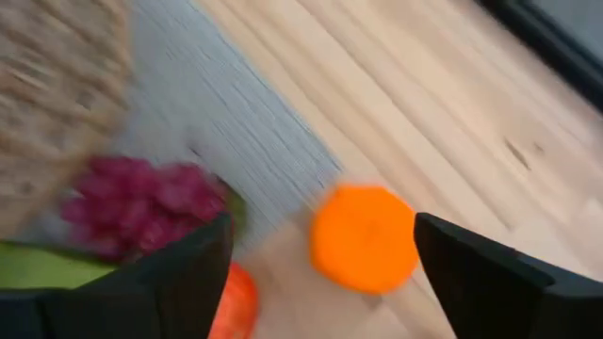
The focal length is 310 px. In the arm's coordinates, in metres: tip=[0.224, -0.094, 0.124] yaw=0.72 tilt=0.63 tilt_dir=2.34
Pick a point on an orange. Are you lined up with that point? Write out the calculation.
Orange: pixel (364, 238)
Where the gripper would land, going straight down: (321, 237)
Offset right in the image ~ 0.027 m
Offset up in the image ~ -0.001 m
Image right, in the arm's axes = (cos(yaw), sin(yaw)) = (cos(0.72), sin(0.72)) = (0.752, 0.659)
Image up, in the arm's axes = (-sin(yaw), cos(yaw)) = (-0.659, 0.752)
Move = offset right * image right + offset up * image up = 0.027 * (0.752, 0.659) + (-0.001) * (-0.659, 0.752) = (0.021, 0.017) m
New position = tip + move = (0.224, -0.094) + (0.021, 0.017) = (0.245, -0.077) m
Distance to move = sqrt(0.021**2 + 0.017**2) = 0.027 m
Lined up (within 0.02 m)? 0.027 >= 0.02, so no
